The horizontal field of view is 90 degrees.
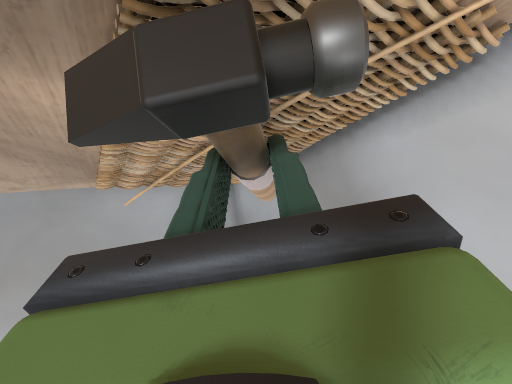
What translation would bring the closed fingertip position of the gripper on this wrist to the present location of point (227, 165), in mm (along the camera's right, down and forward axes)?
(-15, 7, -5)

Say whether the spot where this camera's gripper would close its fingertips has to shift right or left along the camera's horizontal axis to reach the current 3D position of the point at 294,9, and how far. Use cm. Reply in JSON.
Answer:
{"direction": "right", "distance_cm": 2.5}

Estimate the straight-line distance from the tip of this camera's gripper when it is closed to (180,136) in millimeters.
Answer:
89

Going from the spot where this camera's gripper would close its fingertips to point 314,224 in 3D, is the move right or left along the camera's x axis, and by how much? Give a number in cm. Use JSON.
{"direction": "right", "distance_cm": 2.1}

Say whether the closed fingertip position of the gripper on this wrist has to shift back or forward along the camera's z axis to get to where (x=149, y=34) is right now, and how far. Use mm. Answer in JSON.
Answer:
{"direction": "back", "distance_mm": 107}

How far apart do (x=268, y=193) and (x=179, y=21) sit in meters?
0.210

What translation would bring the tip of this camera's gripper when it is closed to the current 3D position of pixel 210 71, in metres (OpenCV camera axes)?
(-0.008, -0.009, -0.111)

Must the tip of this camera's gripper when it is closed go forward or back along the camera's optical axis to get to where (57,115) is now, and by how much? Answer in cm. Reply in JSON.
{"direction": "forward", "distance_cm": 2.4}

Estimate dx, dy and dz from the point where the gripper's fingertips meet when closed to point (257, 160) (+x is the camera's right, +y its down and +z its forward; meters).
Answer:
(0.006, 0.006, -0.030)

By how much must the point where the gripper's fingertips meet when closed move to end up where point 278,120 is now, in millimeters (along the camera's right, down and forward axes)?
(29, -51, 89)

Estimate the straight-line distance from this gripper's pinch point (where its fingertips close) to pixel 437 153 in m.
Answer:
0.206

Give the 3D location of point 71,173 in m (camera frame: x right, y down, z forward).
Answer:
(-0.247, -0.025, 0.344)

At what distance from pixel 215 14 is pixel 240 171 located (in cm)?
10.1

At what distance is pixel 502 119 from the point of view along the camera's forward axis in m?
0.216

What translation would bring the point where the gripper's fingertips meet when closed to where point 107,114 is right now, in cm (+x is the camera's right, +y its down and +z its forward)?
(-4.2, 0.1, -10.2)

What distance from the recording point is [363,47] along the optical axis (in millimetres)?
73

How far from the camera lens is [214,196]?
0.418 ft

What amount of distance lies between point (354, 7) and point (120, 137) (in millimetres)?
85

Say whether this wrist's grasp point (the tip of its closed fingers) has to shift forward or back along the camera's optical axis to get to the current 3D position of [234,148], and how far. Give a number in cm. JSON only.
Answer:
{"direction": "back", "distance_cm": 6.3}

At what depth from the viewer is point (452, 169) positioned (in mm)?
251
